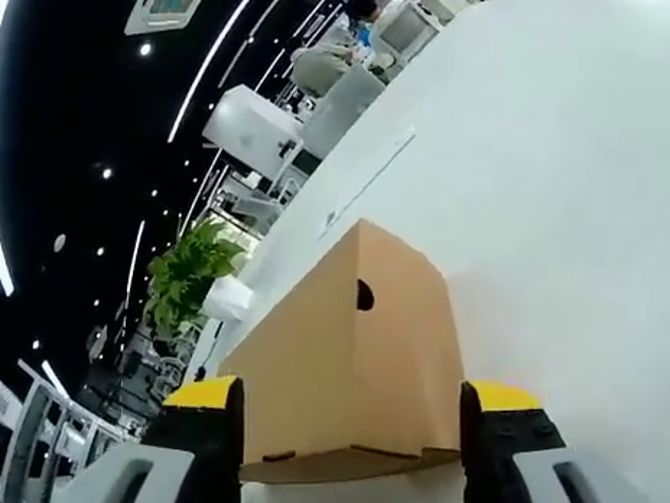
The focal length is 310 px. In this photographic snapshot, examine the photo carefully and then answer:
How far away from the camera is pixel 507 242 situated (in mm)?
208

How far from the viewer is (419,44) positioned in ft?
6.146

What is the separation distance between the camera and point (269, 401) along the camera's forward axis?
0.598 feet

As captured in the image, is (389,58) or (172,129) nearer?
(389,58)

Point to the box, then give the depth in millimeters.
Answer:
(347,341), 141 millimeters

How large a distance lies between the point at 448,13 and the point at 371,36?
3.779m

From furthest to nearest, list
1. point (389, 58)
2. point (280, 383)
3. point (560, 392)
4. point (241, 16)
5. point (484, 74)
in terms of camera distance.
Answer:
point (241, 16)
point (389, 58)
point (484, 74)
point (280, 383)
point (560, 392)

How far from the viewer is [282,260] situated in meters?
0.832

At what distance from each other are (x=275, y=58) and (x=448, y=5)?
3.728m

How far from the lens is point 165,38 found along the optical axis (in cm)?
233.0

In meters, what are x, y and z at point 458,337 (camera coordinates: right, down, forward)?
(0.089, 0.062, 0.202)

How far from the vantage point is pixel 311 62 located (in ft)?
7.694

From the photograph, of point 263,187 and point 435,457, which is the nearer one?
point 435,457

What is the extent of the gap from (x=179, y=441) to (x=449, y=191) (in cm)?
32.5

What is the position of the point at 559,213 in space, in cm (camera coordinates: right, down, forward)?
(15.9, -2.7, 17.3)

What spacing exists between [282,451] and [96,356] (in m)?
6.646

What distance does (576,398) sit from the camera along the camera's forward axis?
0.106m

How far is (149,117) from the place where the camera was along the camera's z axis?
125.35 inches
